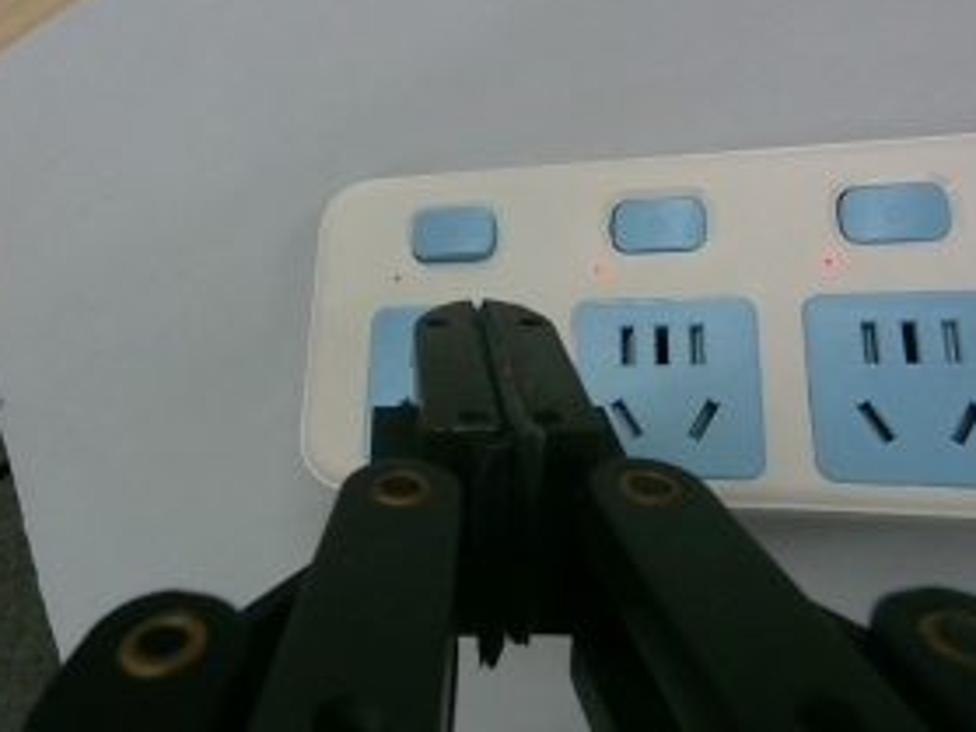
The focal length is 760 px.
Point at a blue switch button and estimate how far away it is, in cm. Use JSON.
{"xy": [893, 215], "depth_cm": 14.0}
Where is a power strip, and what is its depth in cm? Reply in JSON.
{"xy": [851, 316], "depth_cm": 13.7}
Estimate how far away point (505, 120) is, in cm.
20.4
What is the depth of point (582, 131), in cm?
19.6
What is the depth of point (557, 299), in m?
0.15
